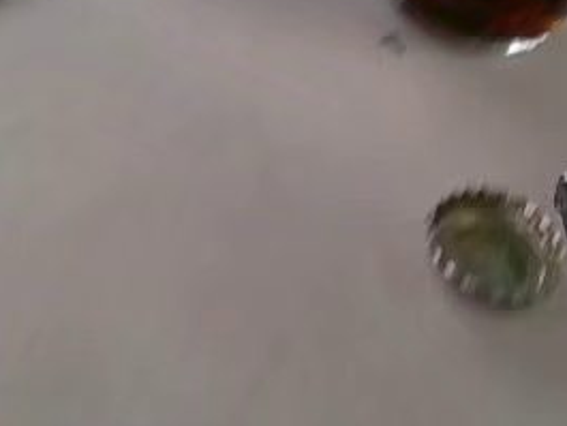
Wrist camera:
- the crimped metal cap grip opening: 27 millimetres
